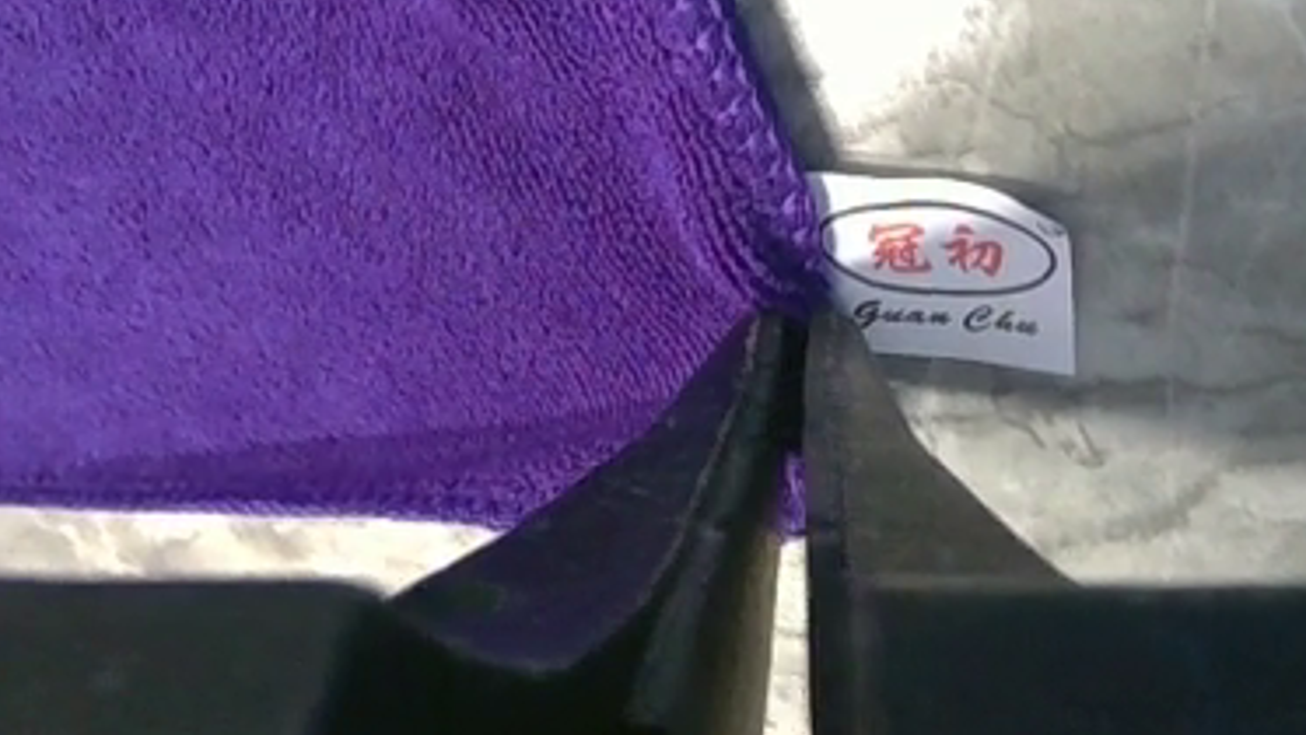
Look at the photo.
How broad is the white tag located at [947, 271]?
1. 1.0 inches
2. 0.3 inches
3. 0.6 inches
1.
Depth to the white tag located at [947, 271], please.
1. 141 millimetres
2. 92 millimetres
1.
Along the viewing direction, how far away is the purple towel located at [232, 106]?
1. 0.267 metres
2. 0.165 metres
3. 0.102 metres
2.
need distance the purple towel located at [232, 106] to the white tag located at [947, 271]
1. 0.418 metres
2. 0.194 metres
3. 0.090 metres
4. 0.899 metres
3.
